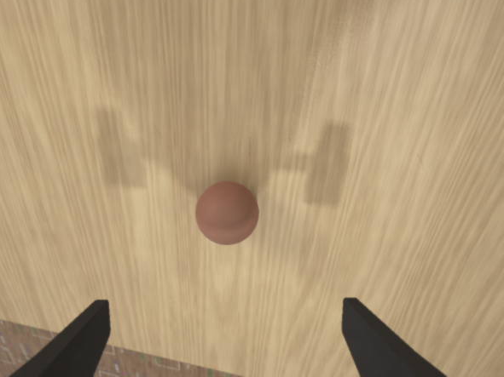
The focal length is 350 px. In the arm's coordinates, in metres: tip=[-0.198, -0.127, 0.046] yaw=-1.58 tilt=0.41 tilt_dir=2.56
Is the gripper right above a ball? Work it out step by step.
Ball: pixel (227, 213)
Where the gripper would land: (266, 166)
Gap right in the image ≈ -0.022 m
Gap up in the image ≈ -0.017 m
Image right, in the arm's axes = (cos(yaw), sin(yaw)) = (cos(-1.58), sin(-1.58)) = (-0.009, -1.000)
Image up, in the arm's axes = (-sin(yaw), cos(yaw)) = (1.000, -0.009)
Move = gap right × image right + gap up × image up = -0.022 × (-0.009, -1.000) + (-0.017) × (1.000, -0.009) = (-0.017, 0.022) m
Goal = tip + move = (-0.198, -0.127) + (-0.017, 0.022) = (-0.215, -0.105) m
Distance to move = √((-0.017)² + 0.022²) = 0.028 m
Lined up (within 0.02 m)? 0.028 ≥ 0.02, so no
